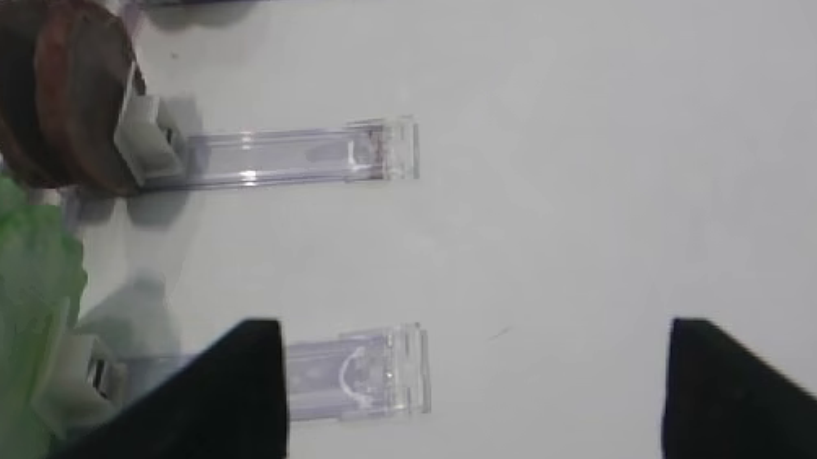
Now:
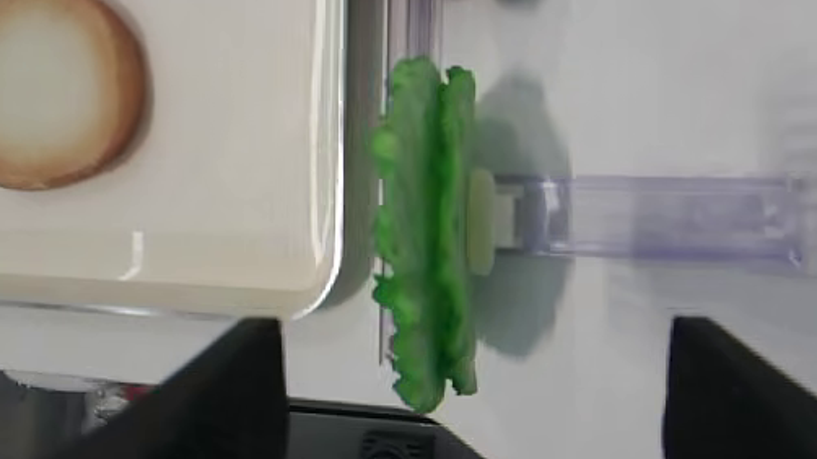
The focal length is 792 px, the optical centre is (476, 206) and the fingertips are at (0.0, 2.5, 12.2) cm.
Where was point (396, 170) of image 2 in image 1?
out of view
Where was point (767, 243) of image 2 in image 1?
[361, 398]
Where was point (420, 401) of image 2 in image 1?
out of view
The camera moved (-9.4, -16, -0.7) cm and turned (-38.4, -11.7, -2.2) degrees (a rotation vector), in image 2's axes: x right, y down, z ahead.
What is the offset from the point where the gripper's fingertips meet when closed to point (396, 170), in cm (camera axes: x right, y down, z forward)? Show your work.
Match in image 1: out of view, so can't triangulate
Depth: about 21.7 cm
Right of the camera = (x - centre x) * depth / focal length = (396 - 476) * 21.7 / 792 = -2.2 cm
Down from the camera = (y - centre y) * depth / focal length = (170 - 206) * 21.7 / 792 = -1.0 cm
From the fingertips = (right, down, depth) - fingertips = (-2.2, -1.0, 21.7) - (0.0, 2.5, 12.2) = (-2.2, -3.5, 9.5) cm
Is that point where the fingertips would close? no
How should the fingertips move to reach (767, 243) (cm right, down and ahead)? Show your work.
Match in image 1: (361, 398)
Lens distortion: small
With the camera's turn undone = (361, 398) rotated by (38.4, 11.7, 2.2) degrees = (531, -162)
Parallax in y = -162 - 243 = -405 px
Pixels from centre = -162 - 206 = -368 px
Depth = (focal length * move down - pixels from centre * move ahead) / parallax = (792 * (-16) - (-368) * (-0.7)) / (-405) = (-12672 - 257.6) / (-405) = -12929.6 / (-405) = 31.9 cm
Right of the camera = (x - centre x) * depth / focal length = (767 - 476) * 31.9 / 792 = 11.7 cm
Down from the camera = (y - centre y) * depth / focal length = (243 - 206) * 31.9 / 792 = 1.5 cm
From the fingertips = (right, down, depth) - fingertips = (11.7, 1.5, 31.9) - (0.0, 2.5, 12.2) = (11.7, -1.0, 19.7) cm
Is that point where the fingertips would close? no
